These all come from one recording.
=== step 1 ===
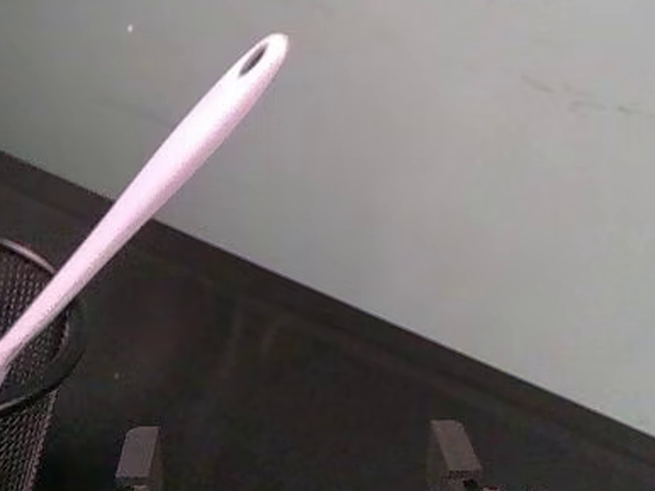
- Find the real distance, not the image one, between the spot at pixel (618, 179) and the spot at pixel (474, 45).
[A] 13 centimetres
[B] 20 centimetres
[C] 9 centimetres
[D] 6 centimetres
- B
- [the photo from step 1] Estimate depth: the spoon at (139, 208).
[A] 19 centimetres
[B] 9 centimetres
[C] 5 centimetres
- A
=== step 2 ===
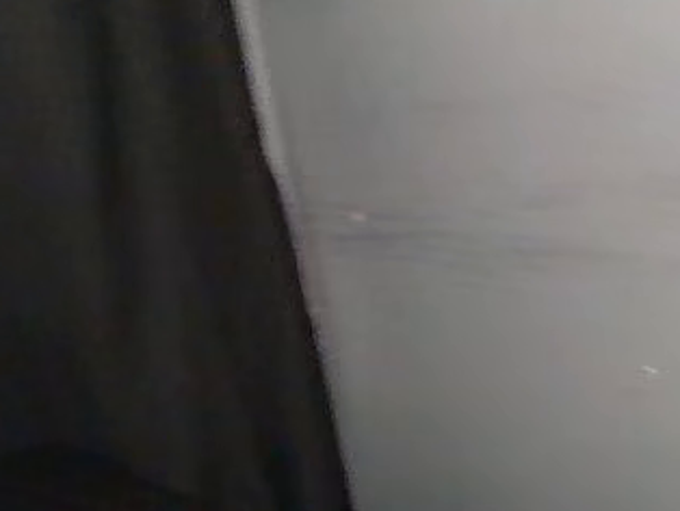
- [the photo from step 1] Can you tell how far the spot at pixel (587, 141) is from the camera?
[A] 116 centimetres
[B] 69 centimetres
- B
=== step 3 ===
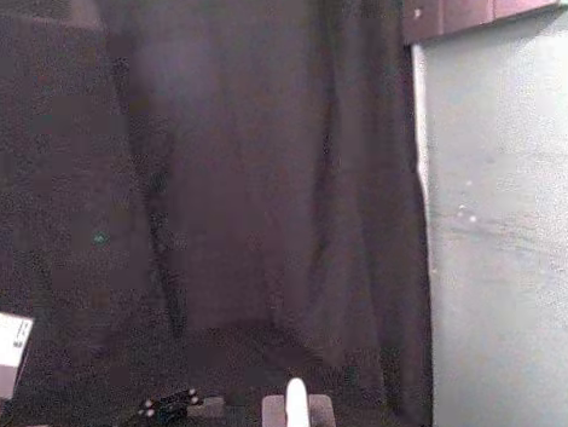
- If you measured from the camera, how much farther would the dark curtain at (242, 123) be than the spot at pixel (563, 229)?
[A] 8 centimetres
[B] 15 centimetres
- B
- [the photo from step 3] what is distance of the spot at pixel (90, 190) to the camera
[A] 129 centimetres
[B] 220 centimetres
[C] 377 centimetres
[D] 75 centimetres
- D
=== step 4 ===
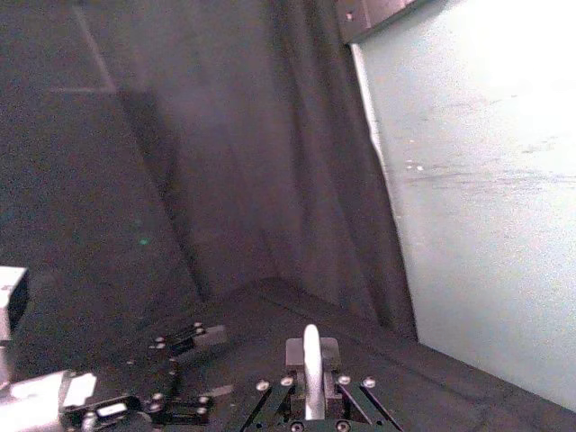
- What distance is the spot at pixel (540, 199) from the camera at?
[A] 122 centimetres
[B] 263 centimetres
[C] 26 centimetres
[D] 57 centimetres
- D
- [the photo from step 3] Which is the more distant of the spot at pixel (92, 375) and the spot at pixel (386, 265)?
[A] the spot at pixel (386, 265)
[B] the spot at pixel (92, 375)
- A
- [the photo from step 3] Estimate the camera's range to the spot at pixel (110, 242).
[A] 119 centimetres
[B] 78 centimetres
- B
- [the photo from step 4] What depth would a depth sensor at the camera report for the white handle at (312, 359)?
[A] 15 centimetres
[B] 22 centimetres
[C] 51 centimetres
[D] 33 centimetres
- A
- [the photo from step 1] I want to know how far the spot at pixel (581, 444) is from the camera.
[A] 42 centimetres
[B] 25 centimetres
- A
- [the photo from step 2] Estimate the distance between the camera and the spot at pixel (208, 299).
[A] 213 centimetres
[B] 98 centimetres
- B
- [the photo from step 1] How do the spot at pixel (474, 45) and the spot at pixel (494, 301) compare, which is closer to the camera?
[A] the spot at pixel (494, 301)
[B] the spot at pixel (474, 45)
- B
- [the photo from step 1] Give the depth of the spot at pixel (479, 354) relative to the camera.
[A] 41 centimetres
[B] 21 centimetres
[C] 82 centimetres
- C
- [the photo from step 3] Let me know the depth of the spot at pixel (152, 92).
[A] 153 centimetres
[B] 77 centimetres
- B
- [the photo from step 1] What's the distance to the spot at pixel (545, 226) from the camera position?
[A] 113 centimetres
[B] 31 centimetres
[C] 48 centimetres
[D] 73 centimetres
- D
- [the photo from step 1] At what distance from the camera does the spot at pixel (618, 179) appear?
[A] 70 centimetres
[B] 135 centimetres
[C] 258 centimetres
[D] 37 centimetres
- A
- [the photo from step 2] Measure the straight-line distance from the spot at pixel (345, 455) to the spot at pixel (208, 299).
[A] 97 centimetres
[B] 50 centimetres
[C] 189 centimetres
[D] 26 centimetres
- D
